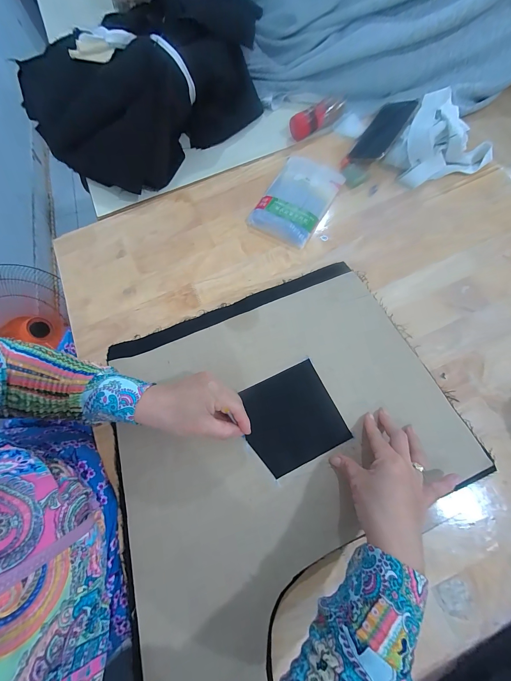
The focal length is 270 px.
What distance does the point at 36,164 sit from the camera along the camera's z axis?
5.064ft

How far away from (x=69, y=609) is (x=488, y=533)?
0.42 metres

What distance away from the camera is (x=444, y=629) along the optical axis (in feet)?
0.97

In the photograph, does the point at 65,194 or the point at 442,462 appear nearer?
the point at 442,462

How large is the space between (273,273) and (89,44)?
1.880 ft

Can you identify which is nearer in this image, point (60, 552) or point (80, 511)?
point (60, 552)

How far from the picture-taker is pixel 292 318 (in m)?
0.41

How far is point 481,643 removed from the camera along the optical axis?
11.23 inches

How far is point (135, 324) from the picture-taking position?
0.44 meters

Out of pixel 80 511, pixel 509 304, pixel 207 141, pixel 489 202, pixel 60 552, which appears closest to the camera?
pixel 60 552

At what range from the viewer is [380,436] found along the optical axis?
1.038 feet

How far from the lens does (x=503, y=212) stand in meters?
0.46

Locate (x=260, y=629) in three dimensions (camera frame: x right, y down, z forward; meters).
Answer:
(0.006, 0.301, 0.289)

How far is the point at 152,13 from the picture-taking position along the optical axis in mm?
455

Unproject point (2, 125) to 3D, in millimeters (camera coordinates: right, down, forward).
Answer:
(-1275, -1087, 1382)

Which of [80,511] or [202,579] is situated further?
[202,579]

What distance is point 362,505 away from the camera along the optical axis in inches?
10.53

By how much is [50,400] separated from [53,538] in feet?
0.46

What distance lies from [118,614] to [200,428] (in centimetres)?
25.1

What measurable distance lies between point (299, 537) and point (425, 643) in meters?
0.16

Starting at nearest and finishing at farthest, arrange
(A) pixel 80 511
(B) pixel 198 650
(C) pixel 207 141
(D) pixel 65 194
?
(A) pixel 80 511
(B) pixel 198 650
(C) pixel 207 141
(D) pixel 65 194

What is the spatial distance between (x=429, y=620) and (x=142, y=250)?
2.076 feet

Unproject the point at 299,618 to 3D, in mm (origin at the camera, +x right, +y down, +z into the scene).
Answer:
(49, 303, 302)
